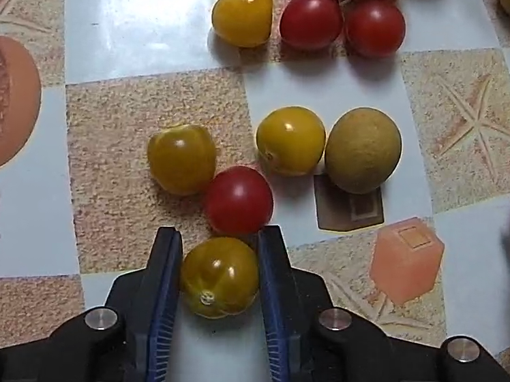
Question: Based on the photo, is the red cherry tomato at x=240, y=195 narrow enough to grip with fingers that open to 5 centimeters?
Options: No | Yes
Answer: Yes

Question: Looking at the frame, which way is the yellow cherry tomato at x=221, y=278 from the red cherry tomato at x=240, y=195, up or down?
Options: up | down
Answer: down

